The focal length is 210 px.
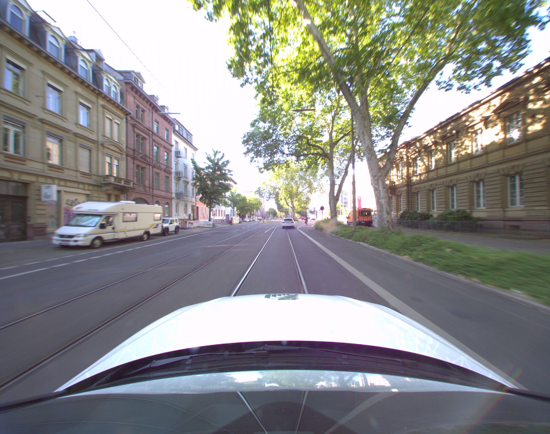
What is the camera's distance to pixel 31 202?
13.9m

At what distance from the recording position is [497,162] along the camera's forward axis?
15.1m

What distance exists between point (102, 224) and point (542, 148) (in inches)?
1077

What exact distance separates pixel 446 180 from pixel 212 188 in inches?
1259

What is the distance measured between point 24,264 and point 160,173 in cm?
2351

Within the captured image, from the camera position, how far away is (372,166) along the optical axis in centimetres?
1074

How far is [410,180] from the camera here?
25.2m

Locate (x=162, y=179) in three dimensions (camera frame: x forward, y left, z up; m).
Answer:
(29.47, 16.73, 5.13)

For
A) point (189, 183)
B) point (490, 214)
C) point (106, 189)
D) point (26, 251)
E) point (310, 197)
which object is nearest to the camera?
point (26, 251)

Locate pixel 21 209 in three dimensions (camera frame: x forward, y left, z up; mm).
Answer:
(13888, 17356, 403)

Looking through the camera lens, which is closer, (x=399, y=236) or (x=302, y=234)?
(x=399, y=236)

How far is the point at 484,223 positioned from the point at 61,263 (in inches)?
1015

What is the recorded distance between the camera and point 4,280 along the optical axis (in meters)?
5.61

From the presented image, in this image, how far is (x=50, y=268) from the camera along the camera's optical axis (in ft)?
23.4

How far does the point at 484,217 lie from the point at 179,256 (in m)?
21.6

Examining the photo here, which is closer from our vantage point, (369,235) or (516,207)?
(369,235)

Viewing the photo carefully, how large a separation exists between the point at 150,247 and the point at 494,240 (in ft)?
62.1

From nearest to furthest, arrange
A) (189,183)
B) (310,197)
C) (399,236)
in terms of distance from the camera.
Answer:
(399,236) → (189,183) → (310,197)

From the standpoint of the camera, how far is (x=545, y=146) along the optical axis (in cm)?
1233

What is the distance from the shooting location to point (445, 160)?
1987 cm

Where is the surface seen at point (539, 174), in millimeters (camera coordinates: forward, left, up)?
(12601, -15983, 2497)

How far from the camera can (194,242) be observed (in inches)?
532

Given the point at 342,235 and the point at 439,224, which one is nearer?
the point at 342,235
